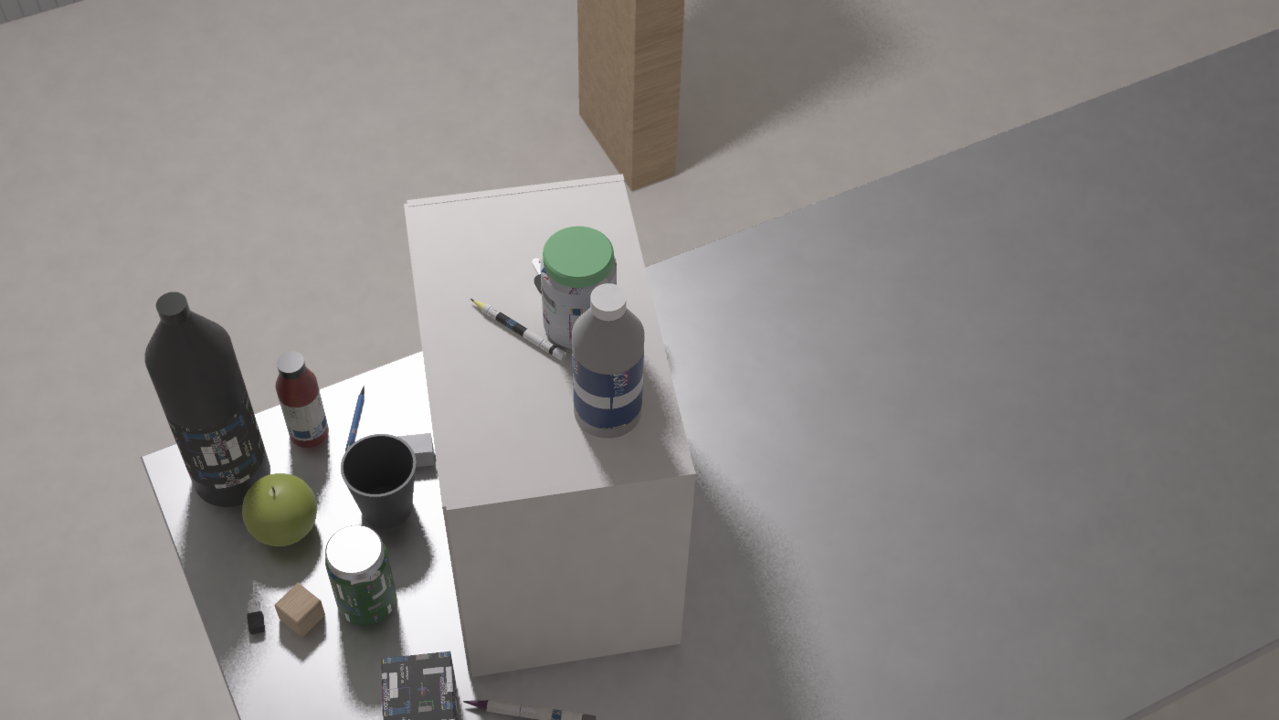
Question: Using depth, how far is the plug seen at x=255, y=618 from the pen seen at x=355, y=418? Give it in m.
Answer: 0.27 meters

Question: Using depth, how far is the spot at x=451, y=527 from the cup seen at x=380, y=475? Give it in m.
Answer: 0.39 meters

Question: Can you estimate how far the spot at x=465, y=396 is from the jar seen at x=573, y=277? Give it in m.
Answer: 0.16 meters

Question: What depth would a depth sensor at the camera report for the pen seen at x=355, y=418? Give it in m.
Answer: 1.81 meters

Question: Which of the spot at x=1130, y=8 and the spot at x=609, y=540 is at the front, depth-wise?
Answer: The spot at x=609, y=540

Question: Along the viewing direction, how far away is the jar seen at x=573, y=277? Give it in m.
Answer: 1.38 meters

